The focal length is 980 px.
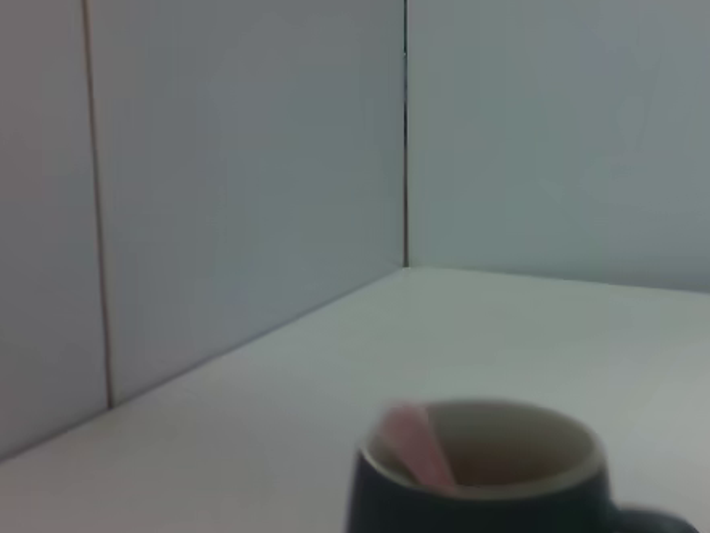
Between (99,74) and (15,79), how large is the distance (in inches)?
2.36

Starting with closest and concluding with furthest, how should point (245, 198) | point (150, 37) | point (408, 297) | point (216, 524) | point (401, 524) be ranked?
point (401, 524), point (216, 524), point (150, 37), point (245, 198), point (408, 297)

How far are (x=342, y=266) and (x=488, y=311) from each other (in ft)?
0.446

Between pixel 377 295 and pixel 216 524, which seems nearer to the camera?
pixel 216 524

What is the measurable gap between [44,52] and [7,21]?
0.028 m

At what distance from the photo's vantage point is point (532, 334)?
28.81 inches

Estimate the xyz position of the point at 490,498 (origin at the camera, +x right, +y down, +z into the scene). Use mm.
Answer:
(39, 67, 283)

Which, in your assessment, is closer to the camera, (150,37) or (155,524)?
(155,524)

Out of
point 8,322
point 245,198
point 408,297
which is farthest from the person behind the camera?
point 408,297

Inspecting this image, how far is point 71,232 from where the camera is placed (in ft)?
1.858

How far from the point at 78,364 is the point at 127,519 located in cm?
14.2

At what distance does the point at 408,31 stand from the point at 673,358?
0.406m

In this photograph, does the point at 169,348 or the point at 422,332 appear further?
the point at 422,332

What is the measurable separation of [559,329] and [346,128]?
0.245m

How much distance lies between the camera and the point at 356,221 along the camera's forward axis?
0.858 meters

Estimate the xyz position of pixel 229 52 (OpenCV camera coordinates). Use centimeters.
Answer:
(-8.6, -14.7, 67.0)

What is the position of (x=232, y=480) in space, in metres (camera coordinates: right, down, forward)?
(-0.062, 0.108, 0.506)

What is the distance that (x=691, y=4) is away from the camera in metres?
0.796

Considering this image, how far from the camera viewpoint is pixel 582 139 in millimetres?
863

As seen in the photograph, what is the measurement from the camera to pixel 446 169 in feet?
3.030

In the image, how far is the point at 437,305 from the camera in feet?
2.699

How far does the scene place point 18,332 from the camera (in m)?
0.545

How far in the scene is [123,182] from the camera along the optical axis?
59.5 centimetres
